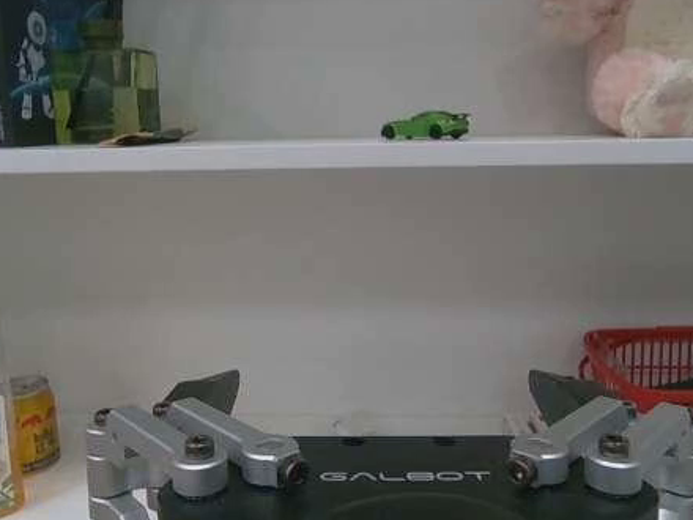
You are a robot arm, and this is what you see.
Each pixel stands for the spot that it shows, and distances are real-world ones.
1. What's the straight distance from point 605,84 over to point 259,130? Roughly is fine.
37 centimetres.
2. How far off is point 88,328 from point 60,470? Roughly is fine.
18 centimetres.
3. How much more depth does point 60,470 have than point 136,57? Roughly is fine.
9 centimetres.
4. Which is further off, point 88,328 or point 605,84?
Point 88,328.
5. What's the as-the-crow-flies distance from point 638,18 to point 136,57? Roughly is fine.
47 centimetres.
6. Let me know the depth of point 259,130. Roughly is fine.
71 centimetres.
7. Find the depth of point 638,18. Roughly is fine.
55 centimetres.
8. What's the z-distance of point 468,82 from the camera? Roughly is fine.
68 centimetres.
